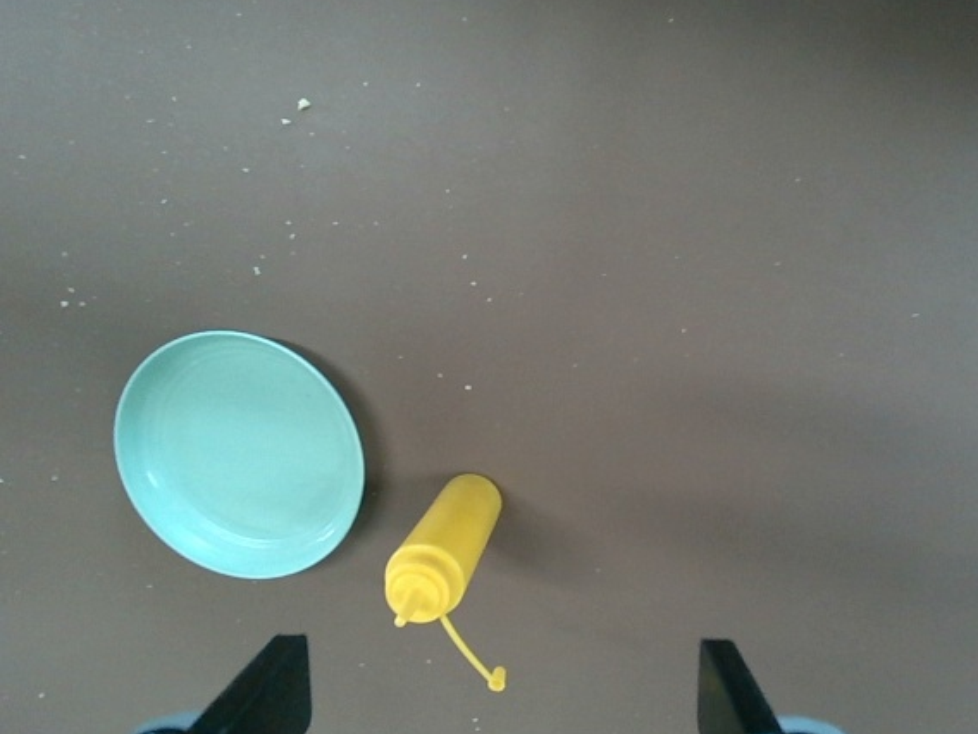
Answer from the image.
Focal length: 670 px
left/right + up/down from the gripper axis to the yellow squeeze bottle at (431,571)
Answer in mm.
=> left 58 mm, down 57 mm
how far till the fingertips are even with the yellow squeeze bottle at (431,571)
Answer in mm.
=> 214 mm
